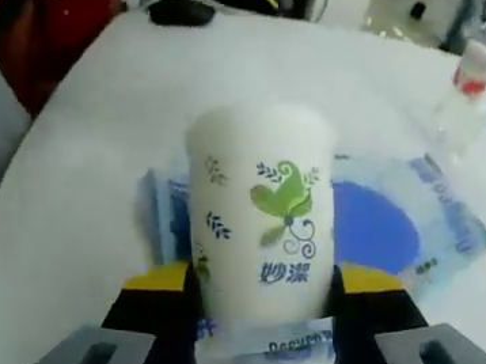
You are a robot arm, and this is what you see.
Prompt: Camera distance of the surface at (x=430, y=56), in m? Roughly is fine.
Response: 0.42 meters

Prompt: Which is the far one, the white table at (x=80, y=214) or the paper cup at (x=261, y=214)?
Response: The white table

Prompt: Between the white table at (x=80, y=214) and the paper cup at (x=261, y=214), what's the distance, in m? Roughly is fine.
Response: 0.13 meters

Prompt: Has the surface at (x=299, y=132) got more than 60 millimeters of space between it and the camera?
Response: Yep

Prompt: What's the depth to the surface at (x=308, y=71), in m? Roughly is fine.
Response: 0.31 meters

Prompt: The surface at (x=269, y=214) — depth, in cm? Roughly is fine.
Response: 9 centimeters

